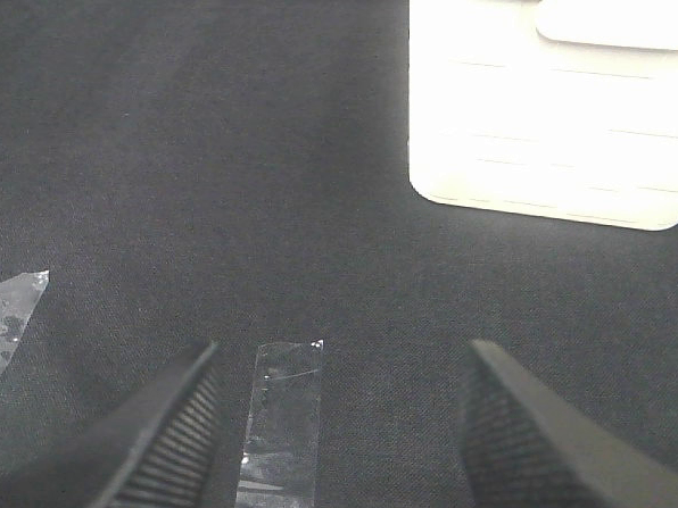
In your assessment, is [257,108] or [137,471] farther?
[257,108]

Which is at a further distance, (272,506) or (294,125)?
(294,125)

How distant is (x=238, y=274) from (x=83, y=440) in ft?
1.13

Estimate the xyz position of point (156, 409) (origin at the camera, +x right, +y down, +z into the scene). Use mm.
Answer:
(-28, 24, 88)

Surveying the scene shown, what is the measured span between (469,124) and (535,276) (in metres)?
0.12

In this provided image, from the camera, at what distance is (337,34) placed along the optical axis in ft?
1.97

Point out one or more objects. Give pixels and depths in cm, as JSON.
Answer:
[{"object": "white plastic box", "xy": [554, 128], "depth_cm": 37.5}]

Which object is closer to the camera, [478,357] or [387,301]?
[478,357]

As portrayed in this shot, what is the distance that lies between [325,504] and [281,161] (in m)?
0.28

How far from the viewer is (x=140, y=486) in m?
0.07

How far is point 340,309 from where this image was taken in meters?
0.40

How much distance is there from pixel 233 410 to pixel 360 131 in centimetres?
27.1

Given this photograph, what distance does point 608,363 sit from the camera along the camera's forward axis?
1.242ft

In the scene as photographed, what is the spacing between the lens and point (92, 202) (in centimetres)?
46.5

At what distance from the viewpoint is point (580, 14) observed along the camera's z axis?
29.9 centimetres

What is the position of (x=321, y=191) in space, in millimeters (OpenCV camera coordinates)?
(-15, -52, 470)

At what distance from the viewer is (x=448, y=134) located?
15.78 inches

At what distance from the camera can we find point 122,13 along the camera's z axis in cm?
62.7
